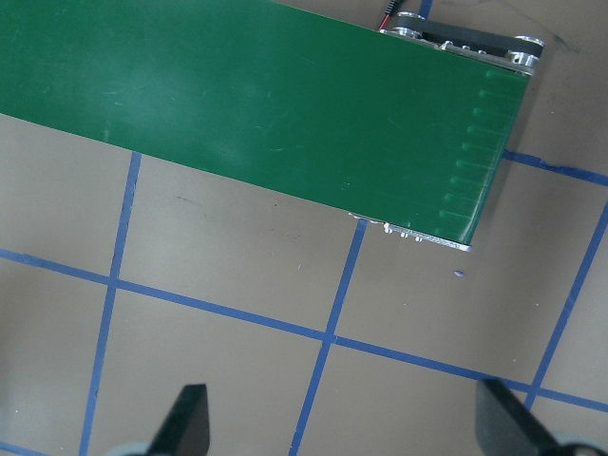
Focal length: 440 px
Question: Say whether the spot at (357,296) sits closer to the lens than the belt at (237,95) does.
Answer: No.

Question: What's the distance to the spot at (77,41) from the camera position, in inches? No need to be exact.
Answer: Approximately 15 in.

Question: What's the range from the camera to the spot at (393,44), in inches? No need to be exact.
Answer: Approximately 14 in.

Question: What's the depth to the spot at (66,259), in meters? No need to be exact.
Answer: Approximately 0.48 m.

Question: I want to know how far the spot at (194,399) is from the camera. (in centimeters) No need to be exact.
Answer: Approximately 13 cm.

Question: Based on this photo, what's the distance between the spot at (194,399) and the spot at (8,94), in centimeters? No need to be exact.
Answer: Approximately 37 cm.

